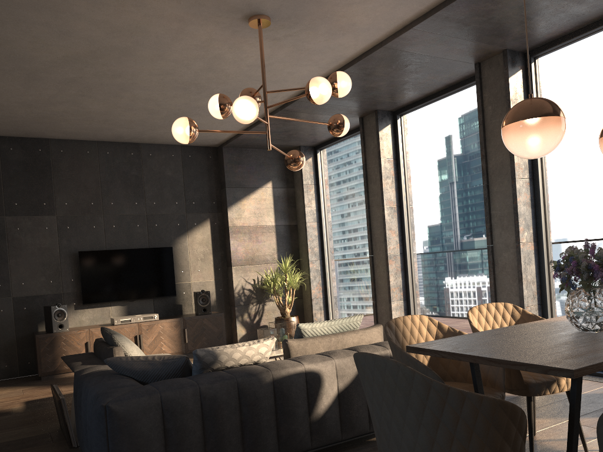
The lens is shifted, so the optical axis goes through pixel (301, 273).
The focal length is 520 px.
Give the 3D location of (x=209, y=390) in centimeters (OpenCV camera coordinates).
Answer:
(-48, 61, 271)

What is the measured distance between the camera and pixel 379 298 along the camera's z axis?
6757 mm

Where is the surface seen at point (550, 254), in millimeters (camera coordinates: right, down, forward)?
(2352, -181, 4916)

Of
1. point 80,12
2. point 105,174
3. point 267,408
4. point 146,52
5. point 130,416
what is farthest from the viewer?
point 105,174

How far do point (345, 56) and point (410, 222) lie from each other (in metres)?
2.38

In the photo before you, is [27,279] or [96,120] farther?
[27,279]

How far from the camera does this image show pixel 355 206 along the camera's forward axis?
7503 millimetres

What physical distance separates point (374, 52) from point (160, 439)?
376 centimetres

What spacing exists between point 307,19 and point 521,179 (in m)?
2.44

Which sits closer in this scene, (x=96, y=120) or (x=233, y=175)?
(x=96, y=120)

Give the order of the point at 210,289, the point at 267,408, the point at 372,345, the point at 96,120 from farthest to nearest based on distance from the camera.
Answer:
the point at 210,289 → the point at 96,120 → the point at 372,345 → the point at 267,408

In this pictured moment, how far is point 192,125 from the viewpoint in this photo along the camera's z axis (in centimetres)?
369

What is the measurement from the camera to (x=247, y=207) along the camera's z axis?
8001 millimetres

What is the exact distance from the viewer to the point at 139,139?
720 cm

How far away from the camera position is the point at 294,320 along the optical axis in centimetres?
776

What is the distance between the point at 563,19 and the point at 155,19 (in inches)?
129

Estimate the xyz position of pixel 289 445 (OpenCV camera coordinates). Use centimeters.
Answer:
(-7, 97, 292)

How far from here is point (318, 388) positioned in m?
3.02

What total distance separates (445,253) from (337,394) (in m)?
3.44

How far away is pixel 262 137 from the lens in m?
7.42

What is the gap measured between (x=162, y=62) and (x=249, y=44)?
32.9 inches

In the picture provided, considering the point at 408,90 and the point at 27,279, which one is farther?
the point at 27,279

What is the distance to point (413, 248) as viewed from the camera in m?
6.53
